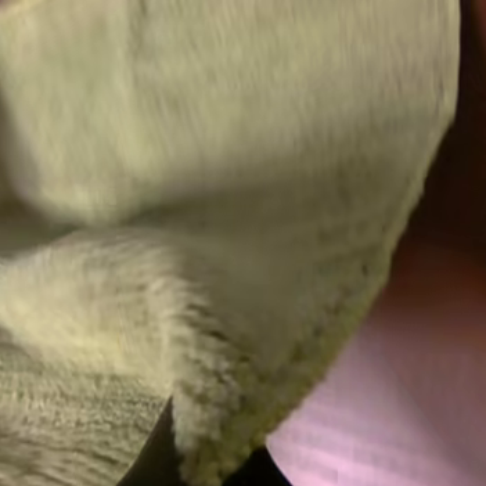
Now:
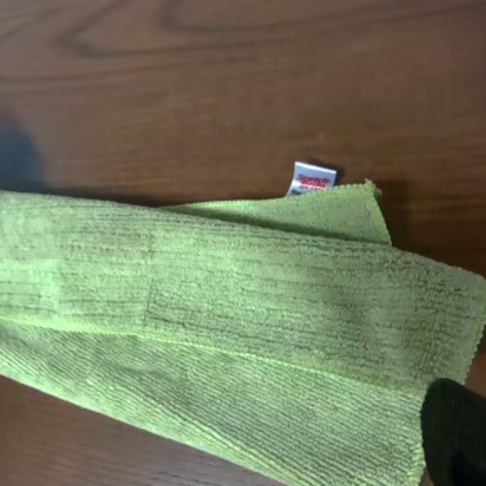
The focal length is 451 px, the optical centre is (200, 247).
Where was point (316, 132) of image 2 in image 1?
out of view
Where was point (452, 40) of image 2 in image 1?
out of view
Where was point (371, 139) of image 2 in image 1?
out of view
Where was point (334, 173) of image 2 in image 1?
out of view
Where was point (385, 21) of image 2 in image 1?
out of view
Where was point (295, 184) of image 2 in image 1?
out of view
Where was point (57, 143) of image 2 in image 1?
out of view
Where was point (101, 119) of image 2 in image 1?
out of view
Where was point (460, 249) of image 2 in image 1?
out of view
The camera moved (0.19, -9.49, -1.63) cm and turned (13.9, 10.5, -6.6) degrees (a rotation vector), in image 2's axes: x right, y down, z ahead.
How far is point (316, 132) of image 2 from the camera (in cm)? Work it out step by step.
Match in image 1: out of view, so can't triangulate
Depth by eye: about 23.9 cm
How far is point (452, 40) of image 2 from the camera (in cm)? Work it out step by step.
Match in image 1: out of view, so can't triangulate
Depth by eye: about 22.4 cm
